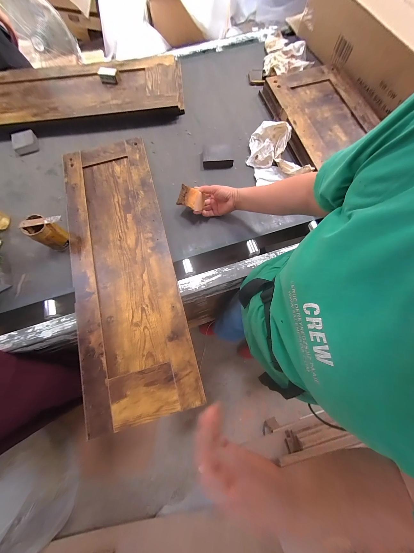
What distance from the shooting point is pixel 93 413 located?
15.88 inches

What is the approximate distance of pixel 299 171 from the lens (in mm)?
526

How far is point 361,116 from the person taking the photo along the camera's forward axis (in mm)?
565

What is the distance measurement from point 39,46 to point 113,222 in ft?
6.44

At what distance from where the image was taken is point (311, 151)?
21.35 inches

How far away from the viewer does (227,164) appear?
1.897ft

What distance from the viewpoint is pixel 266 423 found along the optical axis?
1.02 m

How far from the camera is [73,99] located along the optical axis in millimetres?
629

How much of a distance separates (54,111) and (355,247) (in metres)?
0.96

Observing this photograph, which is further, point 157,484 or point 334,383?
point 157,484

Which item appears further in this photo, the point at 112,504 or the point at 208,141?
the point at 112,504

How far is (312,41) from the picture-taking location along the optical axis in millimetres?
679

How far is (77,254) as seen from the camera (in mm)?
511

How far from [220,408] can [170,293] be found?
3.231 ft

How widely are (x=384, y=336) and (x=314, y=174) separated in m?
0.33

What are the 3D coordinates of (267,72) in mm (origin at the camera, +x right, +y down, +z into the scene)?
(225, -752, 662)

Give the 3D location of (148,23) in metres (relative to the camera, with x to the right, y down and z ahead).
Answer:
(-0.556, -2.393, 1.700)

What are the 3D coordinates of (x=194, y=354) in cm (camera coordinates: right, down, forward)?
(-3.1, 18.9, 43.6)

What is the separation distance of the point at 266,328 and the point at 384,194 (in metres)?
0.25

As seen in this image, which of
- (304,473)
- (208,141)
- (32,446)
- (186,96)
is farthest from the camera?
(32,446)

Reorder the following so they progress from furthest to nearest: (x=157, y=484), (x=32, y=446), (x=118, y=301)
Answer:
1. (x=157, y=484)
2. (x=32, y=446)
3. (x=118, y=301)

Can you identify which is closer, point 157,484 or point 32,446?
point 32,446

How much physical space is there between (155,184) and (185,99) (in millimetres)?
383
